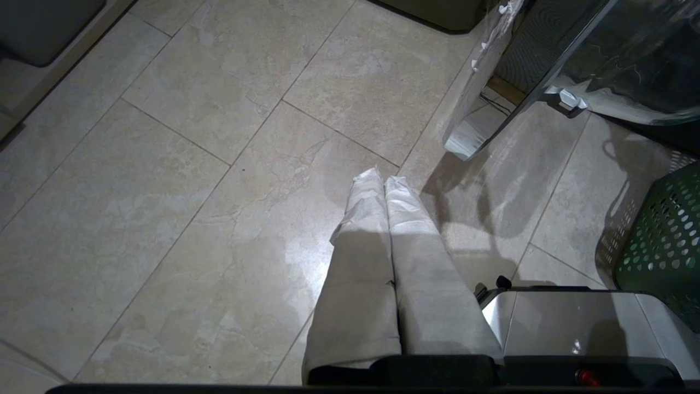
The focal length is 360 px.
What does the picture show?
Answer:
A view looking down at a beige tiled floor, with two pale wrapped gripper fingers in front, a green perforated basket on the right and a clear plastic-like object at the upper right.
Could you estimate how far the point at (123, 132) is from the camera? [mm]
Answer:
827
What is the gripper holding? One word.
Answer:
Nothing
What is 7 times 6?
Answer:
It's 42
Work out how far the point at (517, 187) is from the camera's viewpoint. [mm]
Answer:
822
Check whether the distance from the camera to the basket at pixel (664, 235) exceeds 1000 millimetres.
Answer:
no
